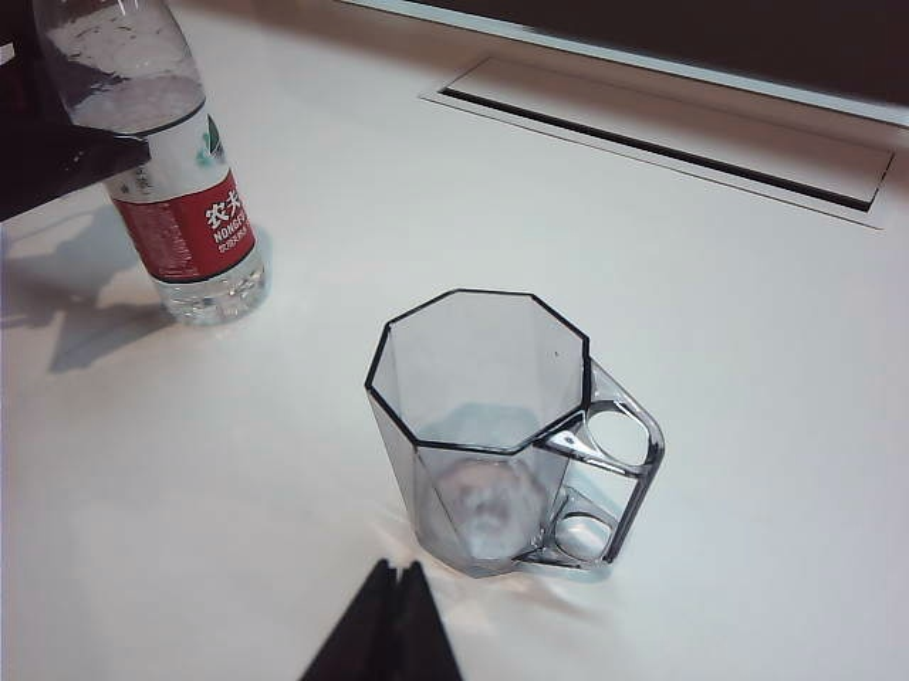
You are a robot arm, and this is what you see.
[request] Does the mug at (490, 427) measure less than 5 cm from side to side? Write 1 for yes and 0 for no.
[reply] 0
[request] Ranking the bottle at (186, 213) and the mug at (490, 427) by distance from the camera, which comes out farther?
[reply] The bottle.
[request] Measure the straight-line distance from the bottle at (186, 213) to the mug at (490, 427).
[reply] Around 0.196 m.
